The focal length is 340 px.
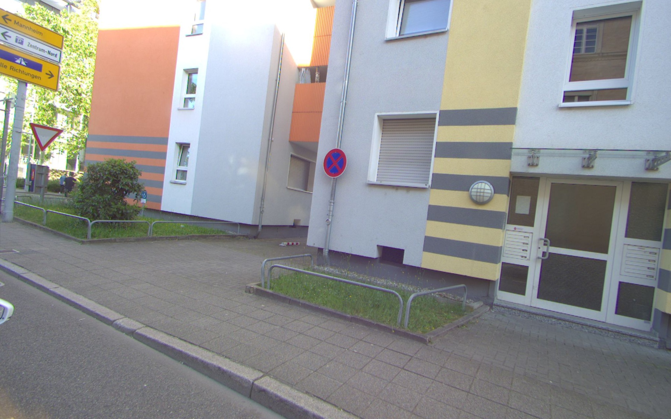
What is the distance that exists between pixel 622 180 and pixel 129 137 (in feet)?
54.4

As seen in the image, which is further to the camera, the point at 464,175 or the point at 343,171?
the point at 343,171

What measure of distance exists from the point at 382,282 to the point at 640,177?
422 cm

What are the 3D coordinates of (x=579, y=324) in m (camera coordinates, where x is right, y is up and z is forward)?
(3.64, -1.52, 5.18)

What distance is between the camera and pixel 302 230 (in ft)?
50.2

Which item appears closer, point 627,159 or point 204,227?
point 627,159

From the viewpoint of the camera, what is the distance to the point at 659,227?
16.6ft

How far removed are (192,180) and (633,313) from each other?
13.1 m

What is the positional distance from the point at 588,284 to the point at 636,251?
2.60 ft

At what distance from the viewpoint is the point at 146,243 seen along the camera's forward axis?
883 cm

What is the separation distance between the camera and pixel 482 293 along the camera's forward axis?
5950 millimetres

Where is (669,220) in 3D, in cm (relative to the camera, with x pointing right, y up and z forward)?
(478, -2, 496)

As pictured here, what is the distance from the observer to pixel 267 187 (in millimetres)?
12389

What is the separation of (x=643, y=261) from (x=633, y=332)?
1019 mm

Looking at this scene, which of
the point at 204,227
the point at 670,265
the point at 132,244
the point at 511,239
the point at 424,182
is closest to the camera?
the point at 670,265

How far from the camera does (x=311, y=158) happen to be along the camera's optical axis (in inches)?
590

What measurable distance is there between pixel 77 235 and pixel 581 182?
34.9ft

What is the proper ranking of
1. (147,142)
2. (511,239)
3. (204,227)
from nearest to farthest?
1. (511,239)
2. (204,227)
3. (147,142)

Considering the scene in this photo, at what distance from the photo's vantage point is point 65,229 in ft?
29.0

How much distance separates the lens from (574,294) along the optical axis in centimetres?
553

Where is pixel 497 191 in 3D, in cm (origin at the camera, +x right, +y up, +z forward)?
(266, 44, 572)

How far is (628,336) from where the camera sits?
16.0 ft

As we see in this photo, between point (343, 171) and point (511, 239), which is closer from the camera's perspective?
point (511, 239)
